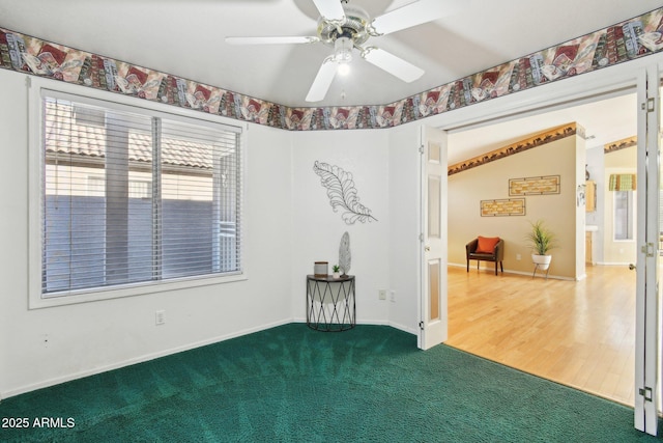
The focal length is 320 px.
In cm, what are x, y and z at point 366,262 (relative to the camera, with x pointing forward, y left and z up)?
(369, -40, -48)

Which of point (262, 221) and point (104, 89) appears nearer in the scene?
point (104, 89)

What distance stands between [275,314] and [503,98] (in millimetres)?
3087

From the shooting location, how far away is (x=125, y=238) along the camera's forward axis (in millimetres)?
2705

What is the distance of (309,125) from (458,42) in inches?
71.9

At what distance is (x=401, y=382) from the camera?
2393mm

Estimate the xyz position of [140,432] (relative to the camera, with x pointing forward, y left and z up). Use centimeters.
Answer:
(185, 111, -122)

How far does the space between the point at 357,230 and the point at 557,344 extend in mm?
2285

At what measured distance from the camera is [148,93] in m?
2.76

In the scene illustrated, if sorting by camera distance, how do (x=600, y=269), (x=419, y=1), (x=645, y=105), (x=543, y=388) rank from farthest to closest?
(x=600, y=269) → (x=543, y=388) → (x=645, y=105) → (x=419, y=1)

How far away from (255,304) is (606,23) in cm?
367

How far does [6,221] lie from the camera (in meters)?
2.18

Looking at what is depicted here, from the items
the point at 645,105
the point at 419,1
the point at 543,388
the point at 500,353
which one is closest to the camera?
the point at 419,1

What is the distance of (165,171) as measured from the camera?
115 inches

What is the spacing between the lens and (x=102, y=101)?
255 cm

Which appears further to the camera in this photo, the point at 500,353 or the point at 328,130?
the point at 328,130

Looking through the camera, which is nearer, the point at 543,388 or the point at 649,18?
the point at 649,18

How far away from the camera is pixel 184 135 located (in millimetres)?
3006

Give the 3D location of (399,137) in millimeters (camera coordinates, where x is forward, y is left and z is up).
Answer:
(3531, -752, 930)

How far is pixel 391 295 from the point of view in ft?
12.0

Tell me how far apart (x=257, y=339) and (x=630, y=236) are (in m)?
9.88

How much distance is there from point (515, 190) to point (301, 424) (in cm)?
699

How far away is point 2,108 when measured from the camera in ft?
7.07
